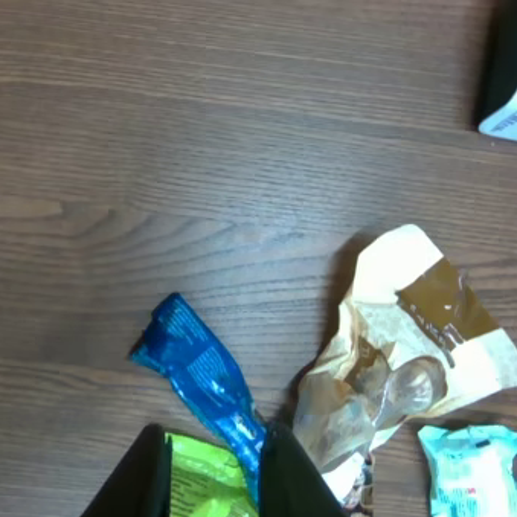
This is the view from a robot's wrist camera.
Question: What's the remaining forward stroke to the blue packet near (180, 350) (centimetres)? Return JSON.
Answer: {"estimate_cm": 22.8}

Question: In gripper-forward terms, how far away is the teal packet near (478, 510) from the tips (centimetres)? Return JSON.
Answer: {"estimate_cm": 19.1}

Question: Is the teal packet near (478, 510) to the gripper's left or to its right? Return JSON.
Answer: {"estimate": "right"}

